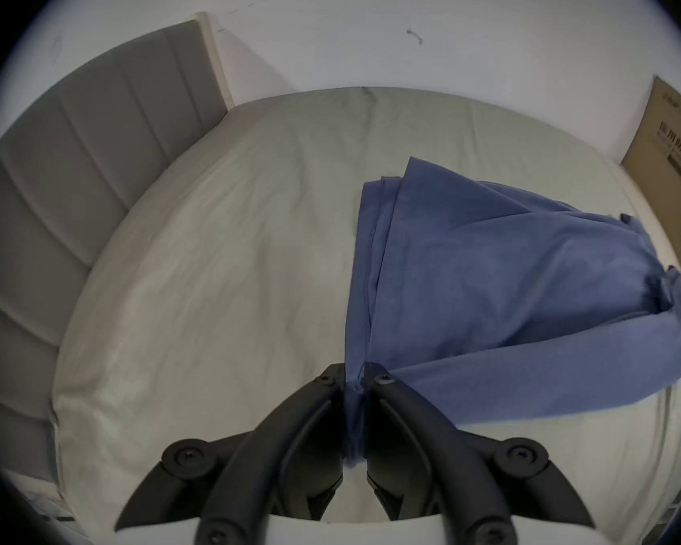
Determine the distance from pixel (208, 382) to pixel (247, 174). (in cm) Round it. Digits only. 27
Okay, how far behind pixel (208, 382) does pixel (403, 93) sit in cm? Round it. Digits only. 30
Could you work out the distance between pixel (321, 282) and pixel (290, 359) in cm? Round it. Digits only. 7
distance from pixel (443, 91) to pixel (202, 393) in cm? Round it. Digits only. 80
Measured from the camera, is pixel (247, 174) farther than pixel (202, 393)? yes
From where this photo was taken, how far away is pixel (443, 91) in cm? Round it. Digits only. 47
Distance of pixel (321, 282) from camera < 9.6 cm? no
